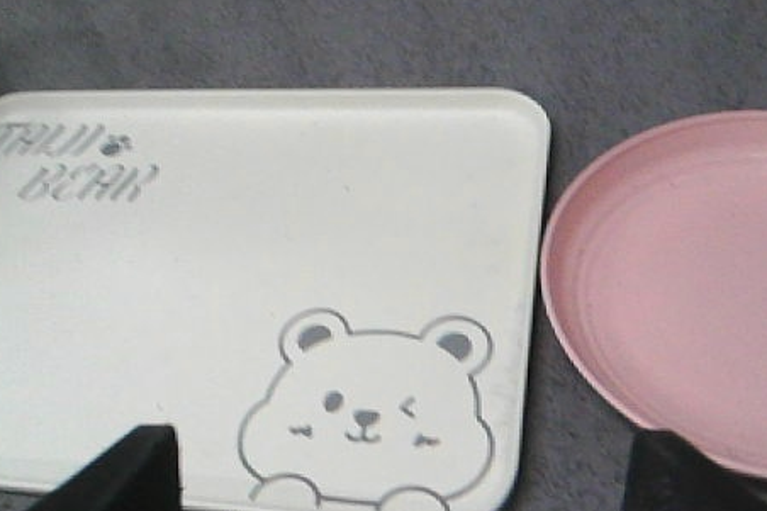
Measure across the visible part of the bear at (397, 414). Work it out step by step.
Actual size ≈ 10.8 cm
Edge pixels: (251, 408), (483, 419)
Size in pixels = √((483 − 251)² + (419 − 408)²) = 232 px
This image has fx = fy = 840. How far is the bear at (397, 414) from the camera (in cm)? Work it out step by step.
Depth = focal length × actual size / size in pixels = 840 × 10.8 / 232 = 39.1 cm
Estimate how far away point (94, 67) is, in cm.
59.8
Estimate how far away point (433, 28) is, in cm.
56.6
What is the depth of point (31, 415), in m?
0.407
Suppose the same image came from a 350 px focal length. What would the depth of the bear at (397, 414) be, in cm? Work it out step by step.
Depth = focal length × actual size / size in pixels = 350 × 10.8 / 232 = 16.3 cm
